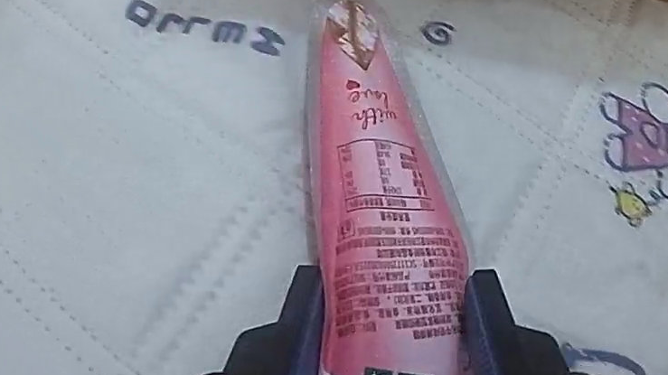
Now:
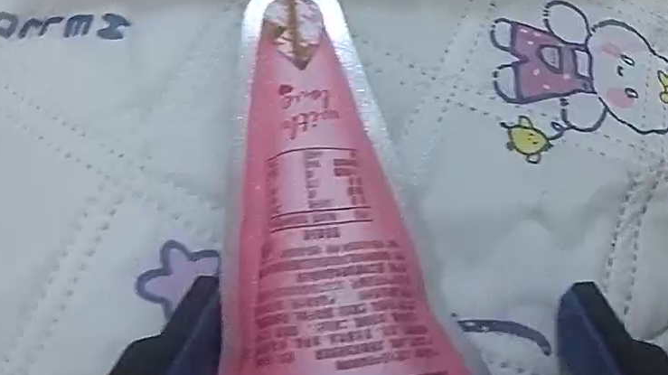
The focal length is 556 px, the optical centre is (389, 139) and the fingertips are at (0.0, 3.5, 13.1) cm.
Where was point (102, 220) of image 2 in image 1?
[252, 229]
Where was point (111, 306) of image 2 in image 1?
[258, 311]
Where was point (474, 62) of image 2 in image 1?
[586, 129]
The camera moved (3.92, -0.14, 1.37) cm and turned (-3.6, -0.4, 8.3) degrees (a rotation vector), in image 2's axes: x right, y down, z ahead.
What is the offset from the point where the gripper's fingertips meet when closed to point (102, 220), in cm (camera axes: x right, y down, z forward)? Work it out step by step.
In image 1: (252, 229)
Lens distortion: too large to triangulate
Estimated depth ≈ 11.9 cm
Right of the camera ≈ -6.9 cm
Down from the camera ≈ 1.9 cm
Offset = (right, down, depth) - fingertips = (-6.9, 1.9, 11.9) - (0.0, 3.5, 13.1) = (-6.9, -1.6, -1.2) cm
Between the fingers? no
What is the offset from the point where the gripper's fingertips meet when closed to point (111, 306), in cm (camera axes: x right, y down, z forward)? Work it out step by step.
In image 1: (258, 311)
Lens distortion: too large to triangulate
Estimated depth ≈ 11.1 cm
Right of the camera ≈ -6.3 cm
Down from the camera ≈ 3.8 cm
Offset = (right, down, depth) - fingertips = (-6.3, 3.8, 11.1) - (0.0, 3.5, 13.1) = (-6.3, 0.3, -2.0) cm
Between the fingers? no
